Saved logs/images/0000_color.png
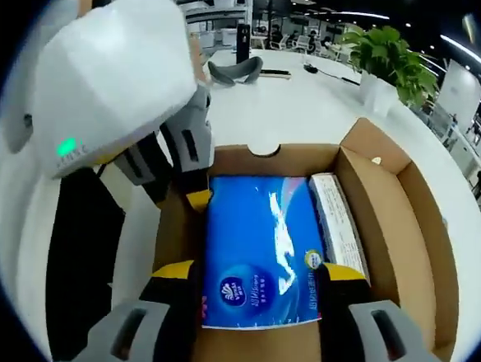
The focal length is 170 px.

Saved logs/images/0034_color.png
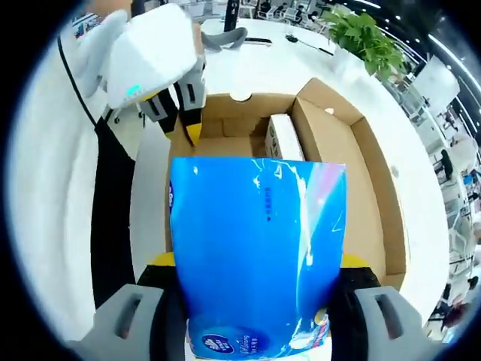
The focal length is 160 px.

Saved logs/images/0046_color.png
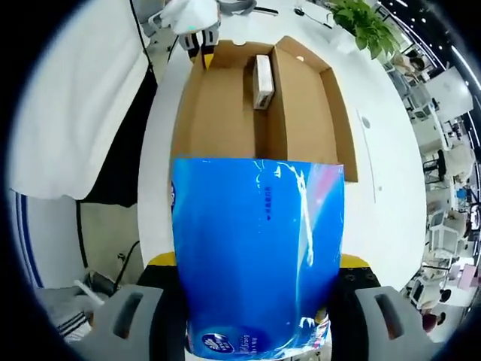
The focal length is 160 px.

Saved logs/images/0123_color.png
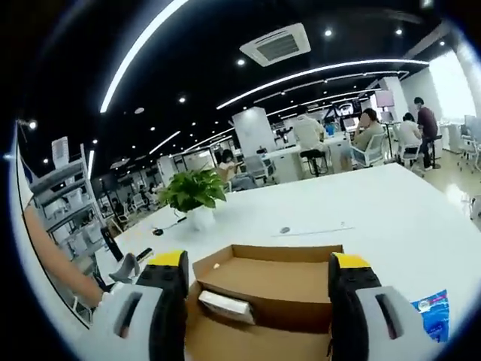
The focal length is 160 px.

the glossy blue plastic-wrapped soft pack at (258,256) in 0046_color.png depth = 6.7cm
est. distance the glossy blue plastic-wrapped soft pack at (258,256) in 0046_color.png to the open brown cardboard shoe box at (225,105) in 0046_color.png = 30.6cm
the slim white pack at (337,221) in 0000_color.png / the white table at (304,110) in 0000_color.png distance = 34.1cm
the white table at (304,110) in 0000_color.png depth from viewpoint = 38.2cm
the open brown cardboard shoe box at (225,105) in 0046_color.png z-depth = 29.6cm
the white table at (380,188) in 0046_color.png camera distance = 36.3cm
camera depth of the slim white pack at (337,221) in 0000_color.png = 12.3cm
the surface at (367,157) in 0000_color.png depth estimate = 16.0cm
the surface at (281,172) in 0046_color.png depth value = 7.4cm
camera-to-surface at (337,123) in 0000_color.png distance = 35.2cm
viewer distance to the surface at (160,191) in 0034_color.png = 21.0cm
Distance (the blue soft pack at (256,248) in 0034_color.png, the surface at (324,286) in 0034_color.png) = 4.6cm
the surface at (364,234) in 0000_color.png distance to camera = 10.6cm
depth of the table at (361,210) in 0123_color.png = 48.3cm
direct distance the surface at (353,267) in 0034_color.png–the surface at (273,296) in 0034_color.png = 5.2cm
